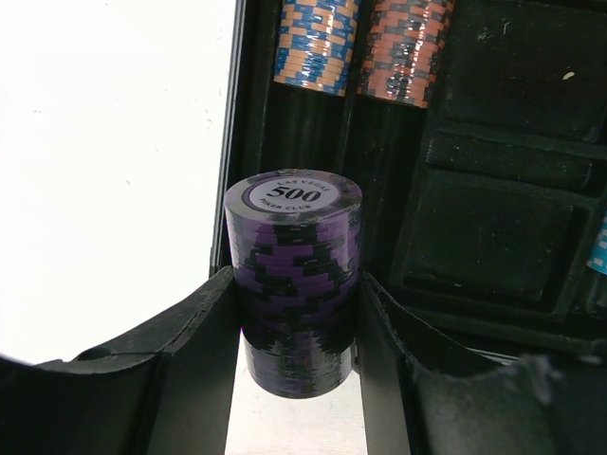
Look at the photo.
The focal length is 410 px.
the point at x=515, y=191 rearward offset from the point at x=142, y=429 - 0.171 m.
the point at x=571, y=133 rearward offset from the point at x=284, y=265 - 0.117 m.
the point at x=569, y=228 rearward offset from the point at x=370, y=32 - 0.039 m.
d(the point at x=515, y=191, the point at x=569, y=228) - 0.043 m.
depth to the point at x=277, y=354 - 0.126 m.
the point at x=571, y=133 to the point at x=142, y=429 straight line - 0.257 m.
